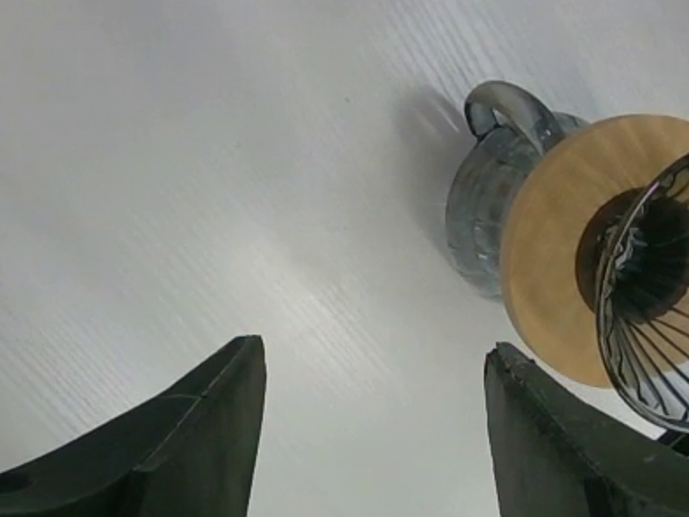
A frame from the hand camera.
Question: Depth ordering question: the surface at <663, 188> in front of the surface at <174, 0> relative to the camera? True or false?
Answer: True

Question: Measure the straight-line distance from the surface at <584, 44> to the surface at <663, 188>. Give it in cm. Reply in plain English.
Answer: About 17.4 centimetres, straight-line.

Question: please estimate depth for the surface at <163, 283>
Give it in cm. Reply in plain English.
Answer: 35.5 centimetres.

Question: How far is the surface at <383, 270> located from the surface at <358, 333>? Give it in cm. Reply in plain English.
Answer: I get 3.8 centimetres.

